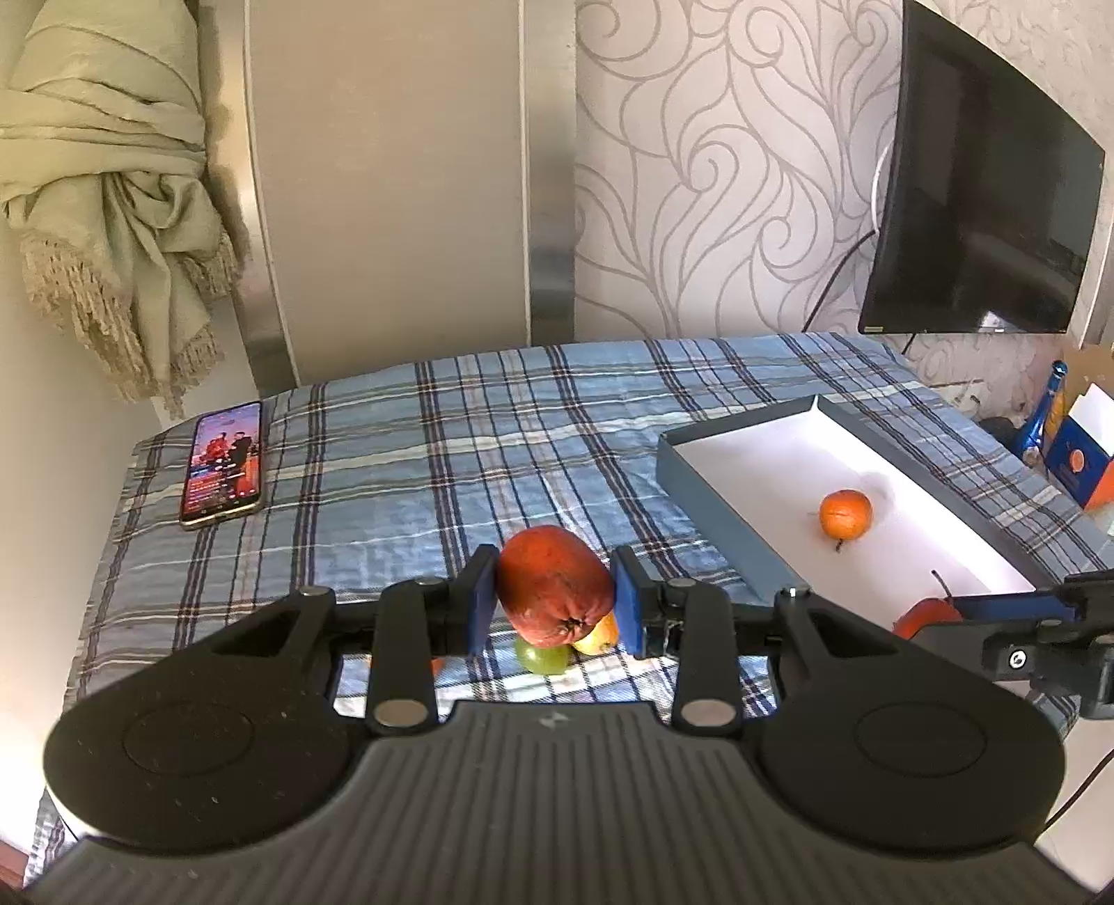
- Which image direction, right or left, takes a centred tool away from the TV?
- Left.
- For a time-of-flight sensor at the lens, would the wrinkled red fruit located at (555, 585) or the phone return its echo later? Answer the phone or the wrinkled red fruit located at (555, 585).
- The phone.
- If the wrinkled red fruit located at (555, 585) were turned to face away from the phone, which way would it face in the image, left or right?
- Right.
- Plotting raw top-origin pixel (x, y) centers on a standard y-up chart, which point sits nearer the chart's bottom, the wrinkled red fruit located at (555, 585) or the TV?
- The TV.
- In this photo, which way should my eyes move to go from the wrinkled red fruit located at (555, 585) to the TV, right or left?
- Right.
